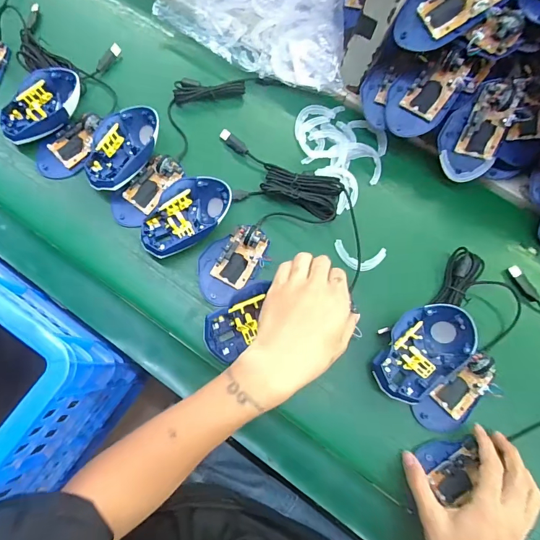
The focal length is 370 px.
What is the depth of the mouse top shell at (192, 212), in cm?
45.9
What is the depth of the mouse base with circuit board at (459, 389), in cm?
41.3
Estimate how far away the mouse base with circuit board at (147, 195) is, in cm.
47.4
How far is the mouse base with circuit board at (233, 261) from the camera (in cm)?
45.2
